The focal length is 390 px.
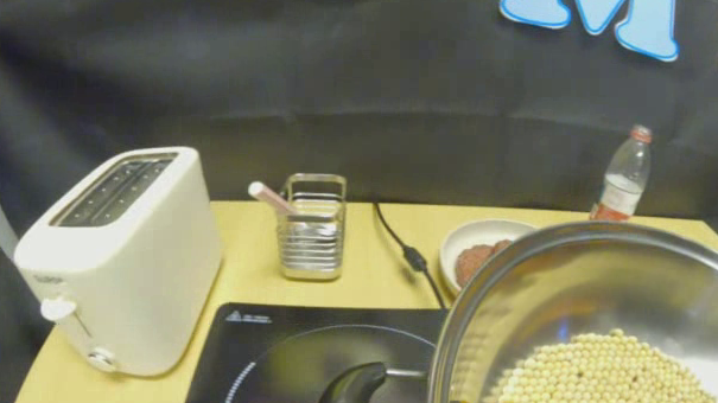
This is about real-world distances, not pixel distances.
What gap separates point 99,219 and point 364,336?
26.9cm

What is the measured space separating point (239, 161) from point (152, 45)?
10.12 inches

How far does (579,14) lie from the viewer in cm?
46.0

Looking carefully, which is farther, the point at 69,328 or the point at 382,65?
the point at 382,65

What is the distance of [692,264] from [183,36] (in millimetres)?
636

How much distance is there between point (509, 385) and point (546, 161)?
0.511 m

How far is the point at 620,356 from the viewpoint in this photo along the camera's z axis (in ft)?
0.623

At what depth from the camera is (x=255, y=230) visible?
0.552 metres

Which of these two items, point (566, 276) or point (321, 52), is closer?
point (566, 276)

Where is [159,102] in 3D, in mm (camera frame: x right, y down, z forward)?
(-302, -179, 504)

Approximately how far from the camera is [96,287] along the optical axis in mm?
238

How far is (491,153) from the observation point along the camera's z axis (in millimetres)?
590

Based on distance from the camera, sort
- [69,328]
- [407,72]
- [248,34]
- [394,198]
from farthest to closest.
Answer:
[394,198], [407,72], [248,34], [69,328]

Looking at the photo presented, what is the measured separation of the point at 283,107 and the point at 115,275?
14.60 inches

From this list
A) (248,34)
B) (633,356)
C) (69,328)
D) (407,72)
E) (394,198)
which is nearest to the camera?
(633,356)

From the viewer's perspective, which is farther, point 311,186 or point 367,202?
point 367,202

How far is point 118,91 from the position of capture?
0.479 m

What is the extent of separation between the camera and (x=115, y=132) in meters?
0.519

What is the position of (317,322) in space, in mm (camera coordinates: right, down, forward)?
(-39, 125, 327)

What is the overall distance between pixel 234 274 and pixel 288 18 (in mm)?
397

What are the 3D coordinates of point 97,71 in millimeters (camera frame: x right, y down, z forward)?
(-402, -242, 451)

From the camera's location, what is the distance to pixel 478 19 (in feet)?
1.554

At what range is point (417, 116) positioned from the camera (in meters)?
0.558
